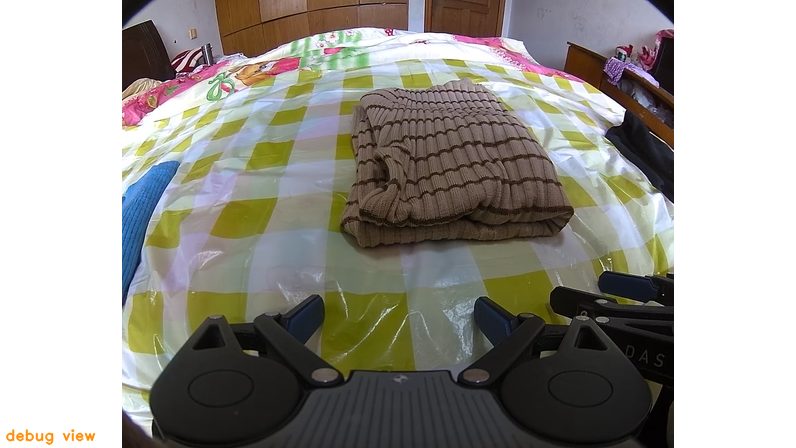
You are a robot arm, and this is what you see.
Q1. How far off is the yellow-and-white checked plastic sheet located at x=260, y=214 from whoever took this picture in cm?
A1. 20.7

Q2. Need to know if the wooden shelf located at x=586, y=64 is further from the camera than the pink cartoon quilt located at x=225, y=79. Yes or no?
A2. Yes.

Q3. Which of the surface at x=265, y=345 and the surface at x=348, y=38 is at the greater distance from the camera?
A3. surface at x=348, y=38

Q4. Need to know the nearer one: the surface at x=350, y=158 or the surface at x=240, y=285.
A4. surface at x=240, y=285

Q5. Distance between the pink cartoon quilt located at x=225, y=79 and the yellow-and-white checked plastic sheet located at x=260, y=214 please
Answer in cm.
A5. 58.5

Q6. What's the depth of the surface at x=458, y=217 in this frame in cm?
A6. 18.4

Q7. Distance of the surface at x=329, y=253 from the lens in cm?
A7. 18.5

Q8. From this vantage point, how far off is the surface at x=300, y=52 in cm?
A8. 72.2

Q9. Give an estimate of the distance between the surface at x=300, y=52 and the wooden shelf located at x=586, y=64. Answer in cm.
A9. 145.8

